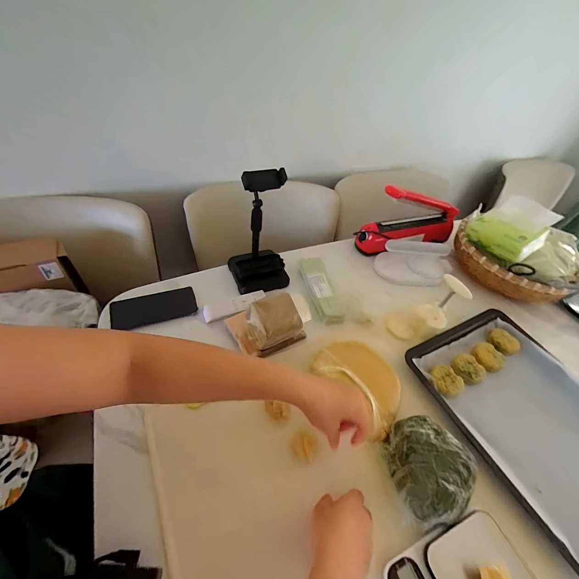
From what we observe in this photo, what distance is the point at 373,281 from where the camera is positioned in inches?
30.81

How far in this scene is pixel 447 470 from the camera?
0.385 m

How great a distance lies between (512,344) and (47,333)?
0.798 metres

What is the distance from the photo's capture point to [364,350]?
55.4 cm

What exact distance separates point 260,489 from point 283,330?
236 millimetres

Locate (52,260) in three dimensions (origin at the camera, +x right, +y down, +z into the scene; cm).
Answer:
(-47.9, -5.8, 57.8)

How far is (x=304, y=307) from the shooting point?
21.35 inches

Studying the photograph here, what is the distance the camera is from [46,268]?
22.93 inches

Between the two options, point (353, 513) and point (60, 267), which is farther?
point (60, 267)

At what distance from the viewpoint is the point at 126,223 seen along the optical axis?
0.695 m

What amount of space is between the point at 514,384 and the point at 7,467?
2.620 ft

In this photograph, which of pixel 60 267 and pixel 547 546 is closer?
pixel 547 546

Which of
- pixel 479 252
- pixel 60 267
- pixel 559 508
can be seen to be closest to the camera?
pixel 559 508

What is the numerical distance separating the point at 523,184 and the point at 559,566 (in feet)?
4.328

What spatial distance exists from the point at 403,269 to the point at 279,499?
58.9 centimetres

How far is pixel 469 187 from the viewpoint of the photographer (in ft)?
3.945

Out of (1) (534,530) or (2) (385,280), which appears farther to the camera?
(2) (385,280)

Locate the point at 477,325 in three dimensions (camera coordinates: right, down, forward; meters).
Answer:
(0.424, 0.081, 0.645)

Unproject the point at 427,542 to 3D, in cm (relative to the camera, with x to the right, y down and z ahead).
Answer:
(18.2, 33.4, 37.7)

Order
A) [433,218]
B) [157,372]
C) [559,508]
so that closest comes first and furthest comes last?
[157,372]
[559,508]
[433,218]

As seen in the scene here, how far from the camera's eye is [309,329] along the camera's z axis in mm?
596

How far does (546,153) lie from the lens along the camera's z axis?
46.35 inches

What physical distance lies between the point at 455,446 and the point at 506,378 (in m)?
0.251
